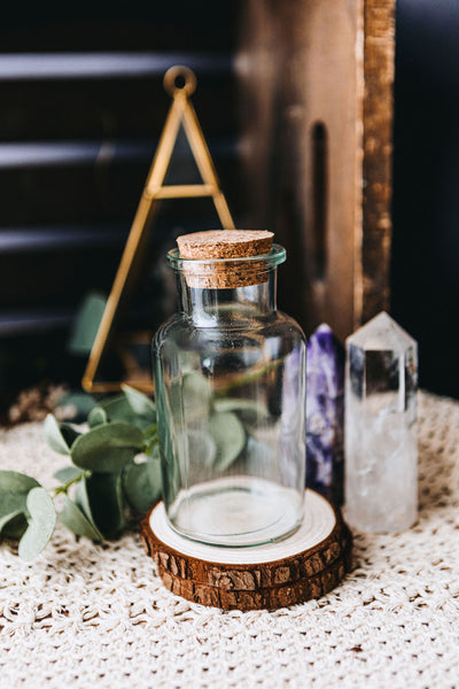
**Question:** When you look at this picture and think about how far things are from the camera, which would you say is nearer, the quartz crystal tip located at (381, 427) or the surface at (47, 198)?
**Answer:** It looks like the quartz crystal tip located at (381, 427) is nearer.

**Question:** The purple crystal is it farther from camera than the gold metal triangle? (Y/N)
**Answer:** N

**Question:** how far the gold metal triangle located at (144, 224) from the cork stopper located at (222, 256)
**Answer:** Looks like 7.6 inches.

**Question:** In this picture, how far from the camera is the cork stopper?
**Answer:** Roughly 17.8 inches from the viewpoint.

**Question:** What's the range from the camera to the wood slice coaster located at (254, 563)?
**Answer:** 17.7 inches, roughly.

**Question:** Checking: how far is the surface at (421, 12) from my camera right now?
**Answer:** Estimated at 26.0 inches.

